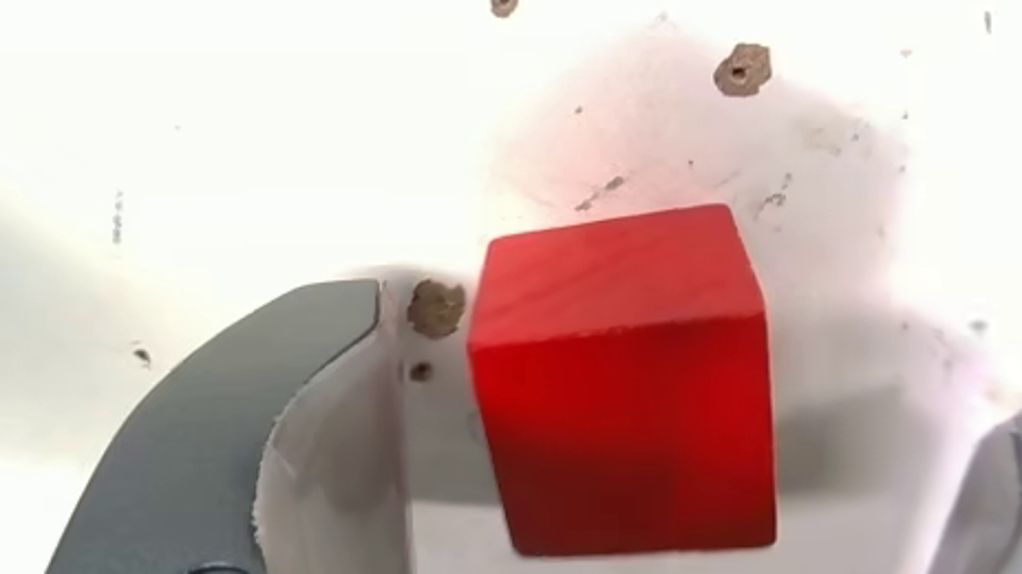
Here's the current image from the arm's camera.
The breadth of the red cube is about thirty-nine millimetres.
